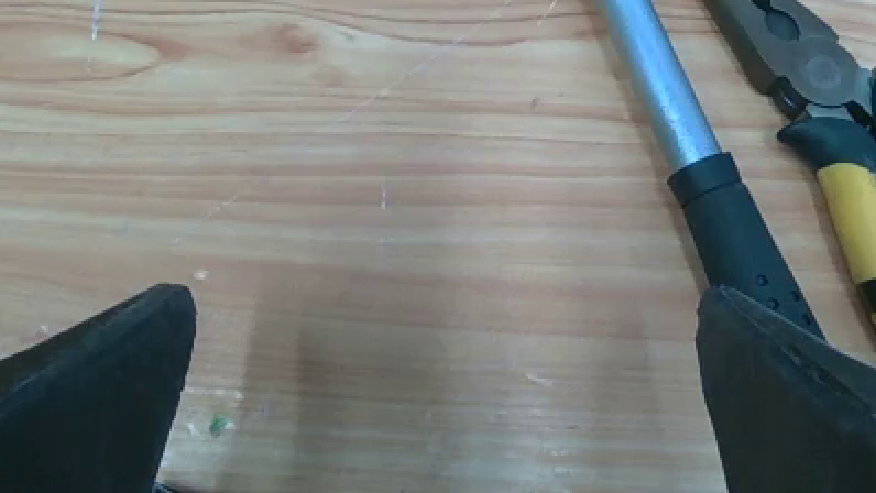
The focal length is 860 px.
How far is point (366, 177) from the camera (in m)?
0.192
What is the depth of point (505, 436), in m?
0.176
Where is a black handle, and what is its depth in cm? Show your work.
Pixel: (736, 247)
Edge pixels: (706, 276), (772, 242)
Size in pixels = √((772 - 706)² + (276 - 242)²) = 74 px
Physical size ≈ 1.6 cm
Depth = focal length · physical size / size in pixels = 860 · 1.6 / 74 = 18.6 cm
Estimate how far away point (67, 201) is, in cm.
18.3
